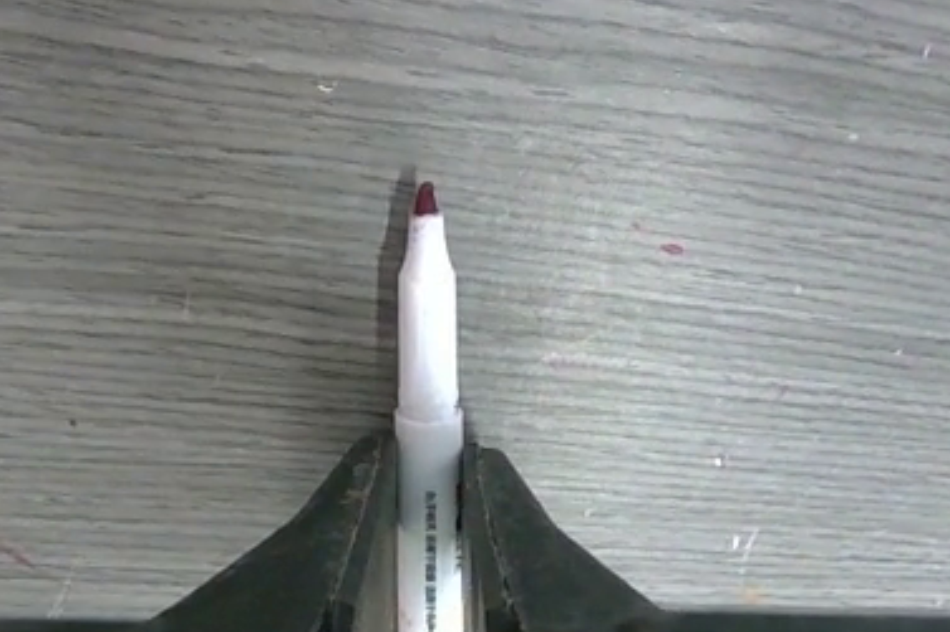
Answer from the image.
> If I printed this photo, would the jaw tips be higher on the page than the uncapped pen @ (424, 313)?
No.
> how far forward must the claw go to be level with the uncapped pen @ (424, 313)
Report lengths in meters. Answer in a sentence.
Counting only the direction the gripper points, the uncapped pen @ (424, 313) is ahead of the jaw tips by 0.012m.
